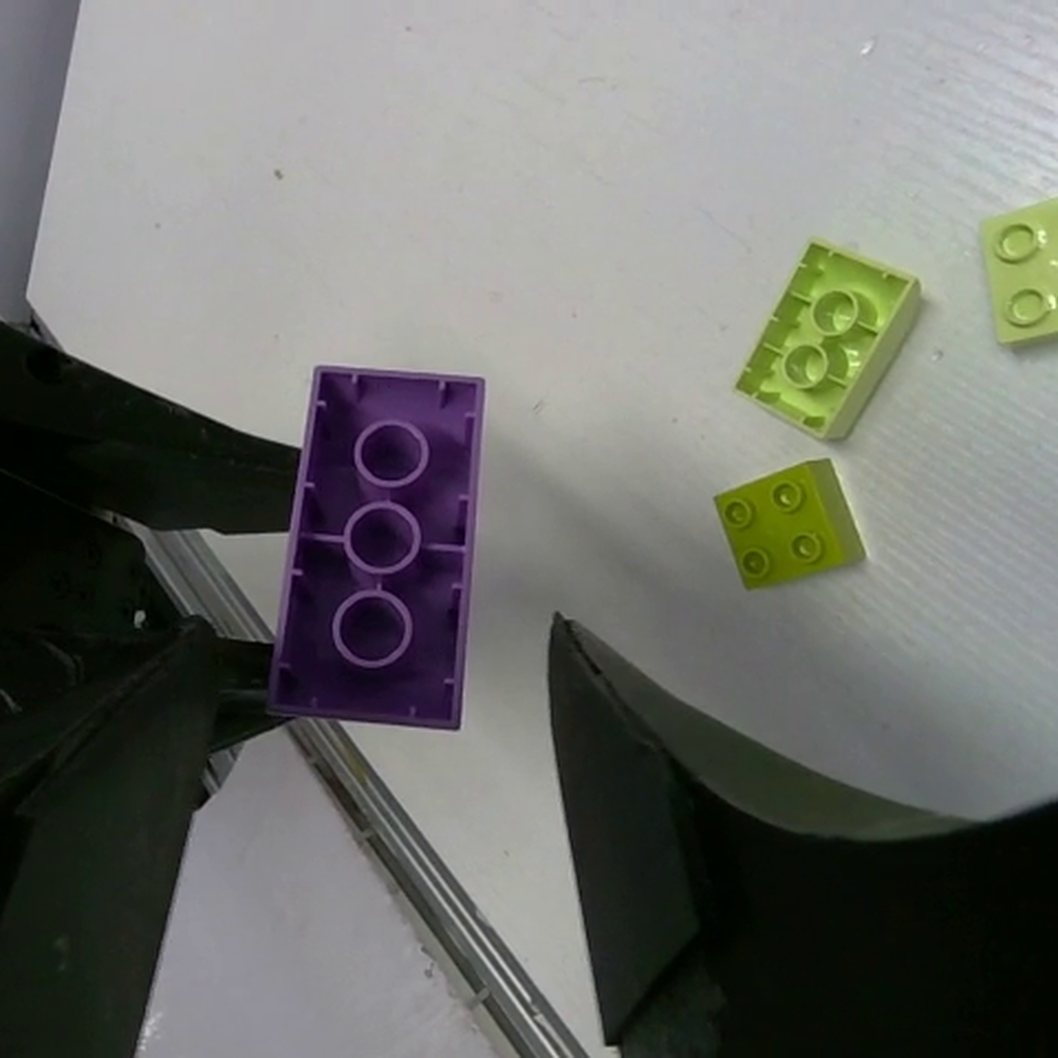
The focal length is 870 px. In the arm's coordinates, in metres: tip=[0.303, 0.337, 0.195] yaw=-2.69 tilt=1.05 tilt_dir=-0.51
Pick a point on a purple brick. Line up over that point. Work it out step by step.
Purple brick: pixel (371, 627)
Spot straight below the gripper: (382, 637)
Offset right in the picture ≈ 0.000 m
Offset up in the picture ≈ 0.001 m
Picture right, in the arm's axes = (cos(yaw), sin(yaw)) = (cos(-2.69), sin(-2.69)) = (-0.900, -0.436)
Picture up, in the arm's axes = (-sin(yaw), cos(yaw)) = (0.436, -0.900)
Move = offset right × picture right + offset up × picture up = 0.000 × (-0.900, -0.436) + 0.001 × (0.436, -0.900) = (0.000, -0.001) m
New position = tip + move = (0.303, 0.337) + (0.000, -0.001) = (0.303, 0.336) m
Distance to move = √(0.000² + (-0.001)²) = 0.001 m
Lined up before the move (within 0.02 m)? 0.001 < 0.02, so yes
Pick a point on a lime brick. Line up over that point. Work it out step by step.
Lime brick: pixel (1052, 254)
Spot straight below the gripper: (382, 637)
Offset right in the picture ≈ 0.068 m
Offset up in the picture ≈ 0.080 m
Picture right, in the arm's axes = (cos(yaw), sin(yaw)) = (cos(-2.69), sin(-2.69)) = (-0.900, -0.436)
Picture up, in the arm's axes = (-sin(yaw), cos(yaw)) = (0.436, -0.900)
Move = offset right × picture right + offset up × picture up = 0.068 × (-0.900, -0.436) + 0.080 × (0.436, -0.900) = (-0.026, -0.102) m
New position = tip + move = (0.303, 0.337) + (-0.026, -0.102) = (0.277, 0.235) m
Distance to move = √((-0.026)² + (-0.102)²) = 0.105 m
Lined up before the move (within 0.02 m)? 0.105 ≥ 0.02, so no
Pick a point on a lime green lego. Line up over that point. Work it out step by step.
Lime green lego: pixel (847, 309)
Spot straight below the gripper: (382, 637)
Offset right in the picture ≈ 0.020 m
Offset up in the picture ≈ 0.074 m
Picture right, in the arm's axes = (cos(yaw), sin(yaw)) = (cos(-2.69), sin(-2.69)) = (-0.900, -0.436)
Picture up, in the arm's axes = (-sin(yaw), cos(yaw)) = (0.436, -0.900)
Move = offset right × picture right + offset up × picture up = 0.020 × (-0.900, -0.436) + 0.074 × (0.436, -0.900) = (0.014, -0.075) m
New position = tip + move = (0.303, 0.337) + (0.014, -0.075) = (0.317, 0.262) m
Distance to move = √(0.014² + (-0.075)²) = 0.076 m
Lined up before the move (within 0.02 m)? 0.076 ≥ 0.02, so no
